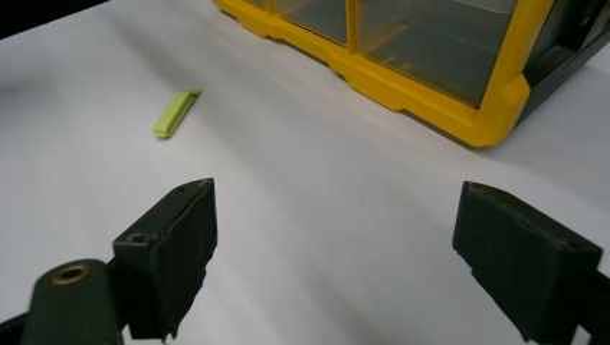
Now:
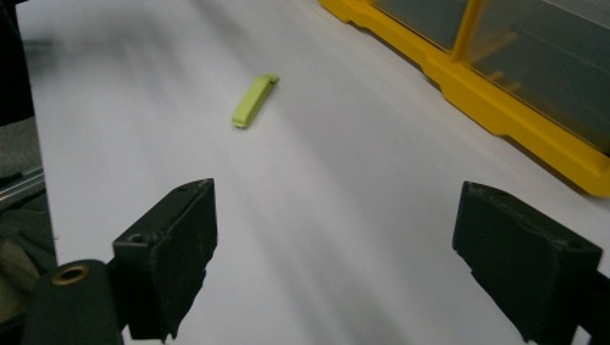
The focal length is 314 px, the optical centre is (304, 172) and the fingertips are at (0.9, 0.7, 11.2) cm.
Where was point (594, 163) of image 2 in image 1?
[468, 116]
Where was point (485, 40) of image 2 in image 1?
[377, 32]
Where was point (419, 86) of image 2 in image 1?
[329, 82]
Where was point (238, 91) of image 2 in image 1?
[159, 105]
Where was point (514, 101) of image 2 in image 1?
[405, 78]
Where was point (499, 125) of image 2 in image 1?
[397, 102]
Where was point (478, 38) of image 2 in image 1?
[368, 30]
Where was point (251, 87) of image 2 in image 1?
[172, 101]
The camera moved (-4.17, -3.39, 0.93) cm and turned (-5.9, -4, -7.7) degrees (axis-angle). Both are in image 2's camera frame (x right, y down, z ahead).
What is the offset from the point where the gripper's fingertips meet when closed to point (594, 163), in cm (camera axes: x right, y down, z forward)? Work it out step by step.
Same point in image 1: (468, 116)
Lens distortion: small
With the camera's turn undone = (468, 116) rotated by (5.9, 4, 7.7) degrees = (510, 105)
Parallax in x = 510 − 594 = -84 px
Pixels from centre = 510 − 304 = 206 px
Depth = (focal length × move right − pixels from centre × move ahead) / parallax = (314 × (-4.17) − 206 × 0.93) / (-84) = (-1309.38 − 191.58) / (-84) = -1500.96 / (-84) = 17.9 cm
Right of the camera ≈ 16.7 cm
Down from the camera ≈ -0.5 cm
Offset = (right, down, depth) − fingertips = (16.7, -0.5, 17.9) − (0.9, 0.7, 11.2) = (15.8, -1.2, 6.7) cm
If I closed now, would that point be between the fingertips? no
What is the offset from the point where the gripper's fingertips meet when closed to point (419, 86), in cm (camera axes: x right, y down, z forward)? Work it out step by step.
Same point in image 1: (329, 82)
Lens distortion: small
With the camera's turn undone = (329, 82) rotated by (5.9, 4, 7.7) degrees = (367, 51)
Parallax in x = 367 − 419 = -52 px
Pixels from centre = 367 − 304 = 63 px
Depth = (focal length × move right − pixels from centre × move ahead) / parallax = (314 × (-4.17) − 63 × 0.93) / (-52) = (-1309.38 − 58.59) / (-52) = -1367.97 / (-52) = 26.3 cm
Right of the camera = (x − centre x) × depth / focal length = (419 − 304) × 26.3 / 314 = 9.6 cm
Down from the camera = (y − centre y) × depth / focal length = (86 − 172) × 26.3 / 314 = -7.2 cm
Offset = (right, down, depth) − fingertips = (9.6, -7.2, 26.3) − (0.9, 0.7, 11.2) = (8.7, -7.9, 15.1) cm
If I closed now, would that point be between the fingertips? no
